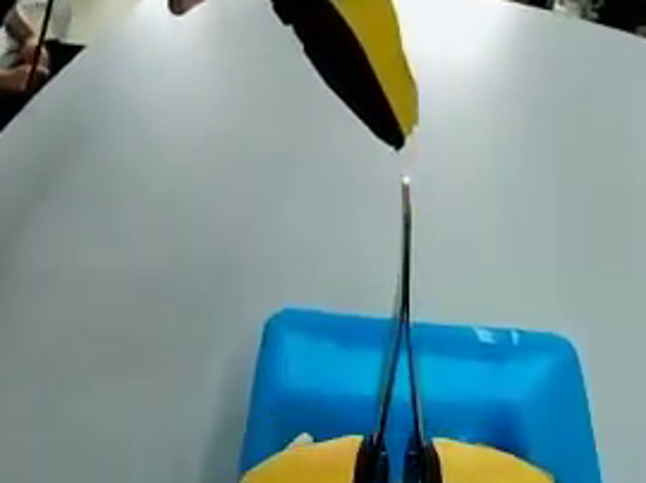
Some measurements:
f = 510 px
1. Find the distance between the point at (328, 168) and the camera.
approximately 13.1 inches
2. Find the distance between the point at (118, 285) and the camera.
approximately 10.0 inches
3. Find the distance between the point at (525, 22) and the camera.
approximately 22.8 inches
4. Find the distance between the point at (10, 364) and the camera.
approximately 8.4 inches
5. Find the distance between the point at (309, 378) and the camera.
approximately 8.1 inches
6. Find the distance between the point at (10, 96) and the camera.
approximately 29.4 inches
